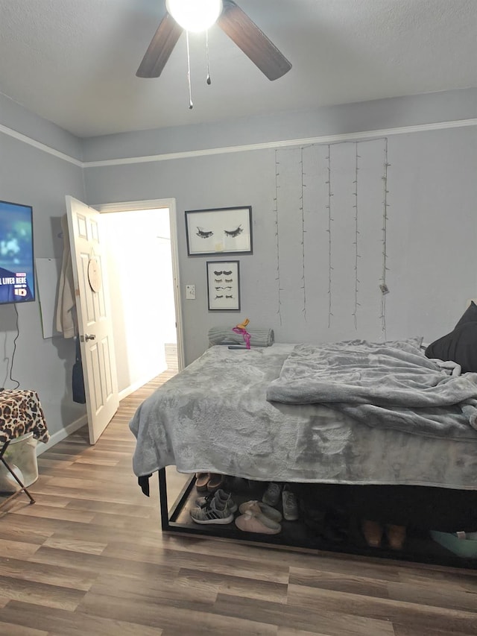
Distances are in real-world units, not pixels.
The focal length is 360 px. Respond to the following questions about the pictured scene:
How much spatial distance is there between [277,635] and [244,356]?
5.44ft

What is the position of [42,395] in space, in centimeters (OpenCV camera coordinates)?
(-164, 65, 301)

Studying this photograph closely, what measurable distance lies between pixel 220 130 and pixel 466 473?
3127 mm

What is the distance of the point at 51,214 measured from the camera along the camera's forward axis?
3.14 metres

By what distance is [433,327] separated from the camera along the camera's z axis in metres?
3.06

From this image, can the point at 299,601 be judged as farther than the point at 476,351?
No

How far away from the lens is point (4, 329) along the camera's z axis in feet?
8.61

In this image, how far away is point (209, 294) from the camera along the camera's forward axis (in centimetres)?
343

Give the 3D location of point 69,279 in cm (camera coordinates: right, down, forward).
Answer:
(-148, -34, 316)

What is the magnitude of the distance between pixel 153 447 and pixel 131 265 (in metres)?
3.07

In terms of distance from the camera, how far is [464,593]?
1.55 m

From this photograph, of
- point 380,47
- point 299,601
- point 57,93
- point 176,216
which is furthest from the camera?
point 176,216

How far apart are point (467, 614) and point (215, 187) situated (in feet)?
10.7

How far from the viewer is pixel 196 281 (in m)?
3.46

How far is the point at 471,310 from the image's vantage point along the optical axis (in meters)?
2.34

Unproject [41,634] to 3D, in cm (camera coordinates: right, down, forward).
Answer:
(-79, 126, 143)

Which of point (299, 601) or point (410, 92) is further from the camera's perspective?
point (410, 92)

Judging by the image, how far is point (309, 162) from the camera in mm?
3129

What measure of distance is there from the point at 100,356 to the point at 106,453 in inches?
35.2

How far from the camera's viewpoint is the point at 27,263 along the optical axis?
106 inches

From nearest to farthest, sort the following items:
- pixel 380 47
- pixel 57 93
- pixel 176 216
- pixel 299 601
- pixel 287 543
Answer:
pixel 299 601
pixel 287 543
pixel 380 47
pixel 57 93
pixel 176 216

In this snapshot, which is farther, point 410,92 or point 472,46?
point 410,92

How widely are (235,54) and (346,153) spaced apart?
127 cm
